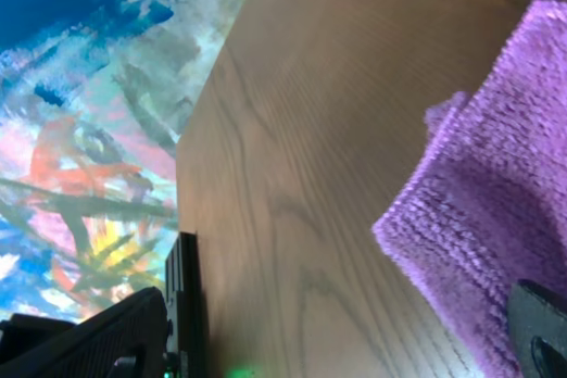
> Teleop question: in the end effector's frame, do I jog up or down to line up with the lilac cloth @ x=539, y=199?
Up
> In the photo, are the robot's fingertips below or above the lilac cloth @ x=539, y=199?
Below
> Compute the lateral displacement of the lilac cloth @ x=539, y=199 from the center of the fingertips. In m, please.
Right: 0.060 m
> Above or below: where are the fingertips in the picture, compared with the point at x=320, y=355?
Above
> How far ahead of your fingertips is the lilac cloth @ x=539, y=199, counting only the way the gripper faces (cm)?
About 1.7 cm
